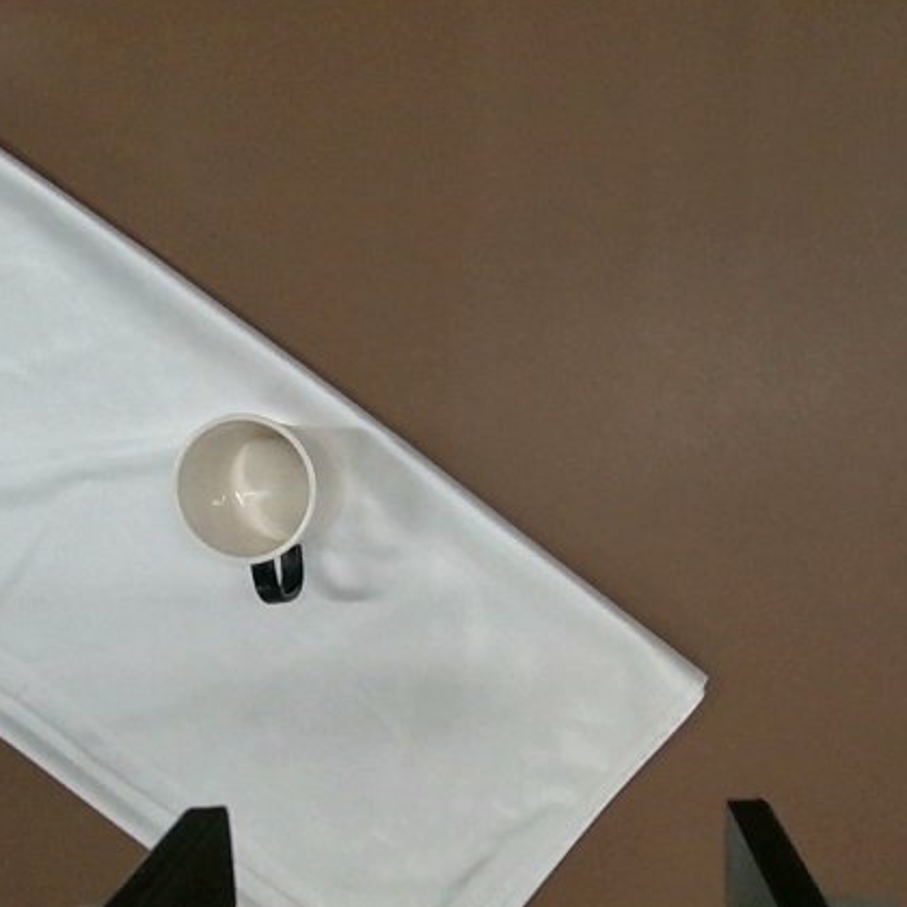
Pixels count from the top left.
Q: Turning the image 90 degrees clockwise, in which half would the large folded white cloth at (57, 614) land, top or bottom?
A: top
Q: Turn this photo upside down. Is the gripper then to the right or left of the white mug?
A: left
